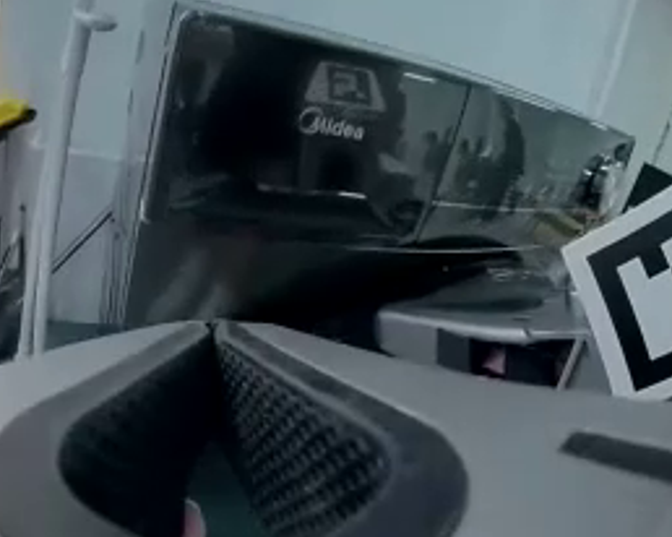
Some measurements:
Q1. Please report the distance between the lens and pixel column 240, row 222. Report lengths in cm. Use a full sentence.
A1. Relative to the camera, pixel column 240, row 222 sits at a depth of 26.6 cm.

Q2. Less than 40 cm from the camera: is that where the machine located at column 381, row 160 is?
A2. Yep.

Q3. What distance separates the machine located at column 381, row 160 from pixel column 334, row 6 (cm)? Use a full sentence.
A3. distance from the machine located at column 381, row 160 to pixel column 334, row 6 is roughly 88.2 cm

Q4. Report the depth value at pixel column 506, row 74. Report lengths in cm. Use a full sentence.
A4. Looking through the camera, pixel column 506, row 74 is about 138.8 cm away.

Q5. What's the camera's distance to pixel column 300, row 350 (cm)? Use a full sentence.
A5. Looking through the camera, pixel column 300, row 350 is about 11.0 cm away.

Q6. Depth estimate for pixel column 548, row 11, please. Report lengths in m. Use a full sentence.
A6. Measured from the camera, pixel column 548, row 11 is 1.325 m away.

